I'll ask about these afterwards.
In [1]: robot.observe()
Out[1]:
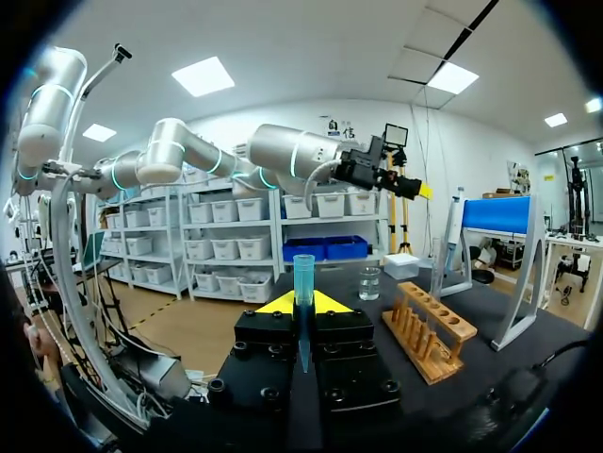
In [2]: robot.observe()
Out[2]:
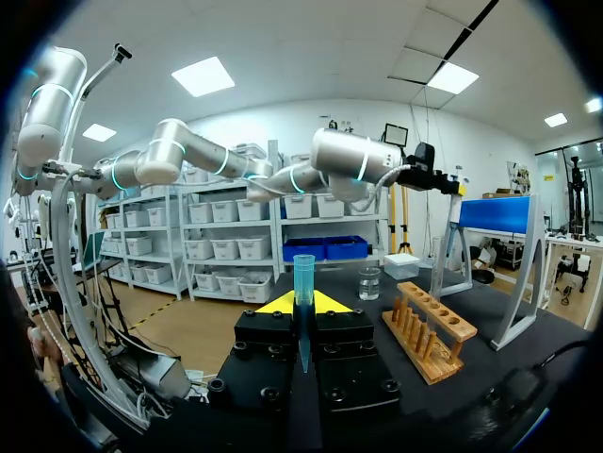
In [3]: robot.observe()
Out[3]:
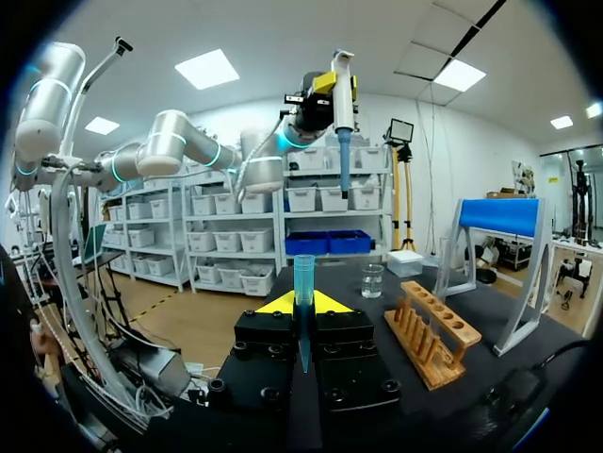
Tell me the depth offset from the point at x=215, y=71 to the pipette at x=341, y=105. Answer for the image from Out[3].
-1.38 m
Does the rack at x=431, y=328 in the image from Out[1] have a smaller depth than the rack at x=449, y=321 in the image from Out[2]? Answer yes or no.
no
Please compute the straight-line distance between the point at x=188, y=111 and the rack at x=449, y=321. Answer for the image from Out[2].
3.37 m
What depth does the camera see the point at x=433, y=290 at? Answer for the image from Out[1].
0.27 m
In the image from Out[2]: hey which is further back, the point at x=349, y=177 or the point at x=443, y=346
the point at x=349, y=177
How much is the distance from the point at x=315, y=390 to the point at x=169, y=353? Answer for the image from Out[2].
1.56 m
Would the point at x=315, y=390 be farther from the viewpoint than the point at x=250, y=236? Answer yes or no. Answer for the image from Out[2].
no
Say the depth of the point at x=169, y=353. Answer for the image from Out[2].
1.01 m
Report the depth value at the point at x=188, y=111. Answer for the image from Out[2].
2.29 m
